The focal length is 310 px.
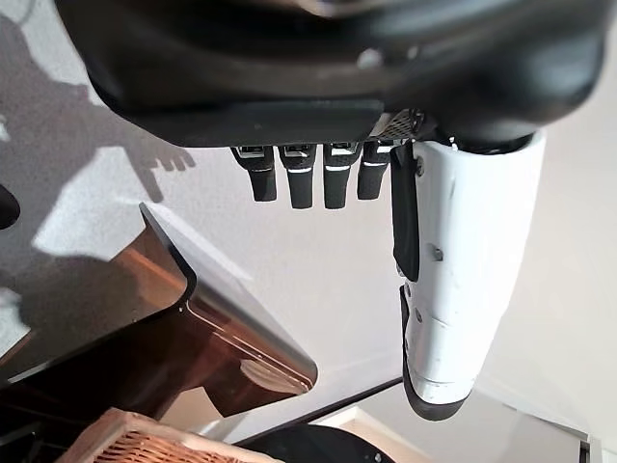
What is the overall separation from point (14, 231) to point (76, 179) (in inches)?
4.41

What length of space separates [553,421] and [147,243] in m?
1.542

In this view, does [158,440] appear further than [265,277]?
No

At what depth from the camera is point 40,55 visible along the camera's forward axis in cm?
45.2

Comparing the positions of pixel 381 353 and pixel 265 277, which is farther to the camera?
pixel 381 353

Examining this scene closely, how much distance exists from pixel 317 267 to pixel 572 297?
92.1cm

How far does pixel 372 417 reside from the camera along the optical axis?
1.081 m

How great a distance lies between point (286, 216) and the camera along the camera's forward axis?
797 mm

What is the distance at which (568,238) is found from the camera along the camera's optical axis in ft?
3.495

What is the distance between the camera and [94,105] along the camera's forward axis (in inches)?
19.82

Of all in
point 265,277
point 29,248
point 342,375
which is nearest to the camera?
point 29,248

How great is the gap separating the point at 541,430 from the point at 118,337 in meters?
1.520

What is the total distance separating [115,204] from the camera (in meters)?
0.545

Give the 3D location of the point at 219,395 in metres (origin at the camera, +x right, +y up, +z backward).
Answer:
(-0.137, -0.237, -0.434)

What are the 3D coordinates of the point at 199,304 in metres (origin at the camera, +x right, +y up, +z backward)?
(-0.114, -0.076, -0.301)

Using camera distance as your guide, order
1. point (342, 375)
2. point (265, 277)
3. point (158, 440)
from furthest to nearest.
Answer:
point (342, 375)
point (265, 277)
point (158, 440)

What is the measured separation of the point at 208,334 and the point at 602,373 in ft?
4.472

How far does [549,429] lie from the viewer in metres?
1.188

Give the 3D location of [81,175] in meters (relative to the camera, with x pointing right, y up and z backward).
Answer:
(-0.384, 0.082, -0.507)

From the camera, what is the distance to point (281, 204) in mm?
780

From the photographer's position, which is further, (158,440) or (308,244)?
(308,244)

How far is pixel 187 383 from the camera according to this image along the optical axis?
39.3cm

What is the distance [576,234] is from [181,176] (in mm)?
1220
